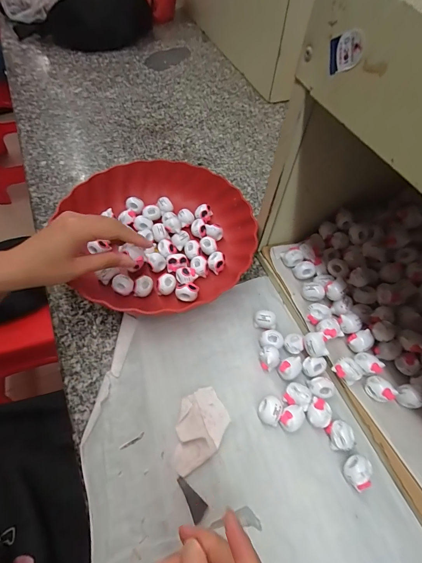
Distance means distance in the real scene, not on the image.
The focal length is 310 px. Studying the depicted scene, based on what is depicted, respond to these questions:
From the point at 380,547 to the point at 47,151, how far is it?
666 millimetres

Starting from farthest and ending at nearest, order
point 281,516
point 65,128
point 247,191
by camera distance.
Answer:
point 65,128 > point 247,191 > point 281,516

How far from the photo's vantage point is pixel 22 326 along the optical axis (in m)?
0.595

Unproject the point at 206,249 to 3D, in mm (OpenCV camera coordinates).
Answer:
(-5, -42, 400)

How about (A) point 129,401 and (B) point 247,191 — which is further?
(B) point 247,191

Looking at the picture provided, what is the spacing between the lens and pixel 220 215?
1.453 ft

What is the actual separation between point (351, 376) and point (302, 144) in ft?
0.748

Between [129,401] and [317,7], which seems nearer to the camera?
[317,7]

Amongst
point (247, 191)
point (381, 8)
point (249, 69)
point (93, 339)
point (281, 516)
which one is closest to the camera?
point (381, 8)

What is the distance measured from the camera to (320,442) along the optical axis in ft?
0.956

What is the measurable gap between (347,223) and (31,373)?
2.177ft

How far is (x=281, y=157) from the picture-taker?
0.948 ft

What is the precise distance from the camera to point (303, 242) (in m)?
0.401

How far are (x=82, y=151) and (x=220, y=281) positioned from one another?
1.176 ft

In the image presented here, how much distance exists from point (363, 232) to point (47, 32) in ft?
2.958

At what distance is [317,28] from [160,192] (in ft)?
0.952

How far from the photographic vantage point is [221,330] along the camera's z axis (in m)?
0.356

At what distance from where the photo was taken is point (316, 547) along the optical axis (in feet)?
0.812

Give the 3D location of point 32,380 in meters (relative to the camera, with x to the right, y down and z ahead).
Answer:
(-0.377, 0.210, 0.648)

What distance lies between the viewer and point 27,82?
659 mm

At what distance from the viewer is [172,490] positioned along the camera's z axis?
0.262 meters

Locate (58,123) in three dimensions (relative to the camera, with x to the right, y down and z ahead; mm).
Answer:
(-285, -295, 572)
